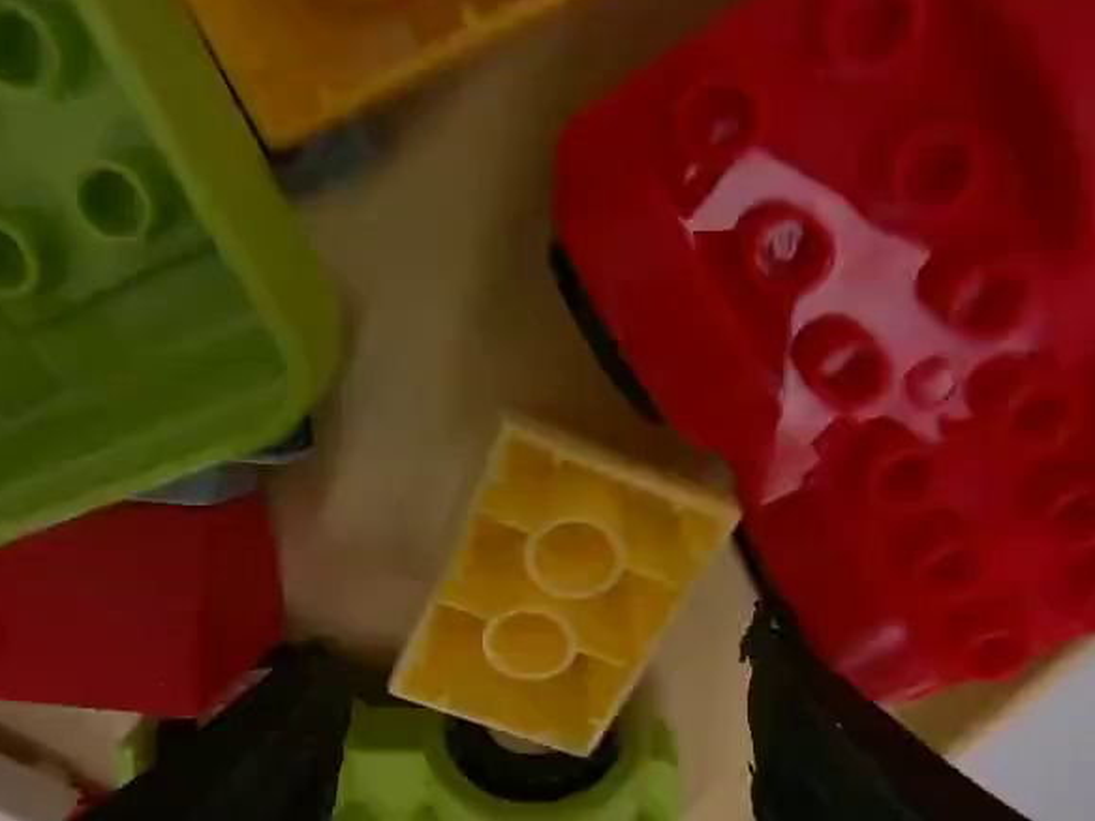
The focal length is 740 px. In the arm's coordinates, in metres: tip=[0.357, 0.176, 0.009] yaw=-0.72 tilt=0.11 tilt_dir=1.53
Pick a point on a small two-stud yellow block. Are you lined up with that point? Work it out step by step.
Small two-stud yellow block: at (556, 590)
Going straight down, the gripper lands at: (547, 669)
Error right in the picture: about 0.001 m
Error up in the picture: about 0.014 m
Picture right, in the arm's axes = (cos(yaw), sin(yaw)) = (cos(-0.72), sin(-0.72)) = (0.752, -0.659)
Picture up, in the arm's axes = (-sin(yaw), cos(yaw)) = (0.659, 0.752)
Move = error right * picture right + error up * picture up = 0.001 * (0.752, -0.659) + 0.014 * (0.659, 0.752) = (0.010, 0.010) m
New position = tip + move = (0.357, 0.176) + (0.010, 0.010) = (0.367, 0.186) m
Distance to move = sqrt(0.010^2 + 0.010^2) = 0.014 m
Lined up (within 0.02 m)? 0.014 < 0.02, so yes
